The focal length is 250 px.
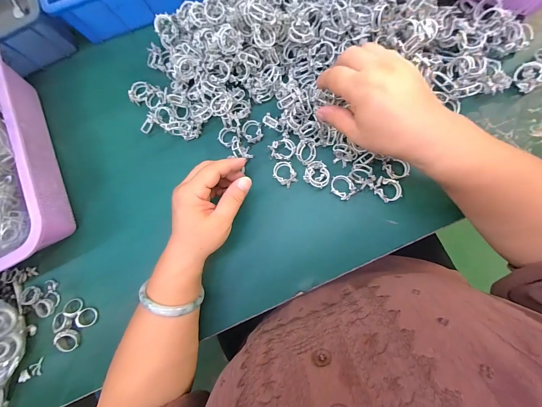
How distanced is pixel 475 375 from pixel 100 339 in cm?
40.4

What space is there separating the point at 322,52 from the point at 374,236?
225 millimetres

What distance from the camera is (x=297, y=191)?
31.8 centimetres

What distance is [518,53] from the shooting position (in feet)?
0.971

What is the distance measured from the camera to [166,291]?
0.264m

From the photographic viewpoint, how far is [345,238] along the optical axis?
12.15 inches

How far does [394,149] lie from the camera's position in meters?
0.215

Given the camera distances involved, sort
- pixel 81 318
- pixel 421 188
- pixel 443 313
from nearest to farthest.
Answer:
pixel 443 313 < pixel 421 188 < pixel 81 318

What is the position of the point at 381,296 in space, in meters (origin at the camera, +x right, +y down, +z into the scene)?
(0.096, 0.080, 0.221)

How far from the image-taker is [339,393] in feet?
0.577

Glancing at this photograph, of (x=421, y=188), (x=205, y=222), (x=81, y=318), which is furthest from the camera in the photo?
(x=81, y=318)

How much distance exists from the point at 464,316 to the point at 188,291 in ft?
0.800

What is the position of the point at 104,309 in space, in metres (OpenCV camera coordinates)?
(-0.224, 0.142, 0.343)

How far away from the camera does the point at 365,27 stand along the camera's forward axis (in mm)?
273

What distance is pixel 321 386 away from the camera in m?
0.183

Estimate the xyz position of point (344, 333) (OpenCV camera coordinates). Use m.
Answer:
(0.059, 0.104, 0.205)

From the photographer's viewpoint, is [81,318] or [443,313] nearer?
[443,313]

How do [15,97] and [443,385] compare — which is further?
[15,97]

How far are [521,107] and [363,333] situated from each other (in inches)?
12.44

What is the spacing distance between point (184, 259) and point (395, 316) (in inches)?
7.80

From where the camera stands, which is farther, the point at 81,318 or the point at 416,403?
the point at 81,318

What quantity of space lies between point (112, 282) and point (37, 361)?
13.8cm

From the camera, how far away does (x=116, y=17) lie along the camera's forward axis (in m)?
0.358
